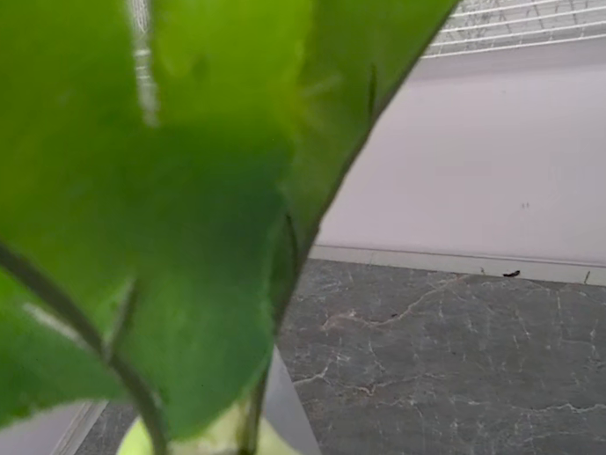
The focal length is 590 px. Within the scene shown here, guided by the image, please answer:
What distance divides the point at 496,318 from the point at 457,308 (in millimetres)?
32

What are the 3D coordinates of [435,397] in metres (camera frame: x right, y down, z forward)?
(0.098, 0.121, 0.485)

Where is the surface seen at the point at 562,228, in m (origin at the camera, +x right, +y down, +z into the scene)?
(0.214, -0.001, 0.539)

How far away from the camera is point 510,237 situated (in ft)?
1.853

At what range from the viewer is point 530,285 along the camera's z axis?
20.89 inches

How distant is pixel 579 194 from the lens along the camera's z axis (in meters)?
0.512

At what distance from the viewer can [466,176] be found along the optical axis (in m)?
0.544

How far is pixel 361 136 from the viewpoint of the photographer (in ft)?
0.265

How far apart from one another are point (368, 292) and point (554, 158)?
19.3cm

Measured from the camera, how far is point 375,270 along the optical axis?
602mm

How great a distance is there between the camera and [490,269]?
56.2 cm

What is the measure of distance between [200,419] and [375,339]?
47.8cm

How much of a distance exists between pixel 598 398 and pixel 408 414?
128 millimetres

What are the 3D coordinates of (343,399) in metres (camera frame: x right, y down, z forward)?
(0.030, 0.132, 0.510)

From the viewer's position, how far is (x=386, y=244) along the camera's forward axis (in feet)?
2.062

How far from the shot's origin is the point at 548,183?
0.515m
